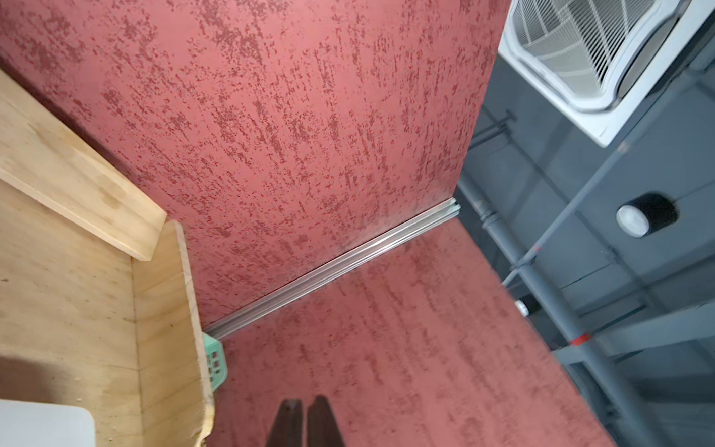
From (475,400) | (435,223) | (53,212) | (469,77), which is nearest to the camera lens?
(53,212)

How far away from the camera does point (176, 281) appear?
0.933 feet

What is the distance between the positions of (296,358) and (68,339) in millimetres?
668

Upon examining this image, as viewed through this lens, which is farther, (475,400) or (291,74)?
(475,400)

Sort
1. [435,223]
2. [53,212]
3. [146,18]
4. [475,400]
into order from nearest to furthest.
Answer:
[53,212]
[146,18]
[475,400]
[435,223]

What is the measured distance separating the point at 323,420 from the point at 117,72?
33.0 cm

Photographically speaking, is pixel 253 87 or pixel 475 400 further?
pixel 475 400

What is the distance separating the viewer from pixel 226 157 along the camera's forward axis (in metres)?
0.414

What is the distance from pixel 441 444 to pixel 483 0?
73.8 cm

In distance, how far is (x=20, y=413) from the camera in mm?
139

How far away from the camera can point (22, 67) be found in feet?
0.767

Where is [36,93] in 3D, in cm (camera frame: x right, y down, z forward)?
(-27.8, -10.6, 25.2)

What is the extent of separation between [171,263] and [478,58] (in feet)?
1.547

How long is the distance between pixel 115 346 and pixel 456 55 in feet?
1.624

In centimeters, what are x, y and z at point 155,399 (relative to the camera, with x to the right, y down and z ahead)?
(-15.7, 12.8, 24.2)

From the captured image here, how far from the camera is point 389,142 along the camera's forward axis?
559 mm

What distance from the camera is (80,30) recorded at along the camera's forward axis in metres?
0.236

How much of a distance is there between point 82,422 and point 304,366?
68.3 centimetres

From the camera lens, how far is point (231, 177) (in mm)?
448

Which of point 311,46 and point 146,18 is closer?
point 146,18

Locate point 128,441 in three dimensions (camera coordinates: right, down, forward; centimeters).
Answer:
(-16.3, 14.5, 21.9)

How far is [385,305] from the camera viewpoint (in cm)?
85.1

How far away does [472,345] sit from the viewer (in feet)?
2.626
